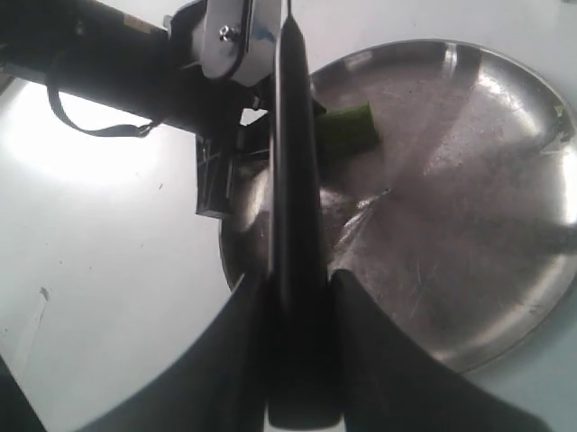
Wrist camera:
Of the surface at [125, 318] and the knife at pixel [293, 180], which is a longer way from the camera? The surface at [125, 318]
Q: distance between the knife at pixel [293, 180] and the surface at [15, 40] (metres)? 0.17 metres
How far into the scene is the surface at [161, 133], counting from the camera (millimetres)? 470 millimetres
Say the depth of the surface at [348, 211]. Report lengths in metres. 0.33 metres
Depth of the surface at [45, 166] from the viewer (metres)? 0.53 metres
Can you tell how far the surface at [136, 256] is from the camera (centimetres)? 40 centimetres
